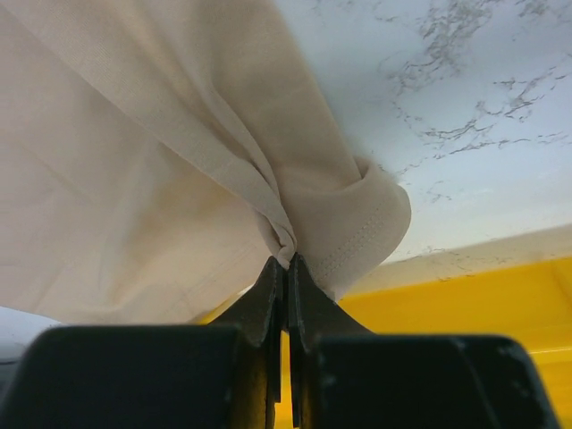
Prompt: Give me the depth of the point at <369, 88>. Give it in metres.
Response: Looks like 0.156 m.

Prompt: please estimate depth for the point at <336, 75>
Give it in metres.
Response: Its depth is about 0.155 m.

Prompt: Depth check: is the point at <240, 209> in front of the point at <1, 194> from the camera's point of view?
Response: Yes

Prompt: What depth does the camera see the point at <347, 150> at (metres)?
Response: The point at <347, 150> sits about 0.168 m away.

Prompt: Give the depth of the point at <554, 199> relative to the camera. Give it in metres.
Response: 0.174 m.

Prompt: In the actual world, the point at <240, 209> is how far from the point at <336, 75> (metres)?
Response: Looks like 0.088 m.

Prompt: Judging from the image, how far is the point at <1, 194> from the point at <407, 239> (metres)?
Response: I get 0.266 m.

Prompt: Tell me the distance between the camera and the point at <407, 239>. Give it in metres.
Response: It's 0.204 m away.

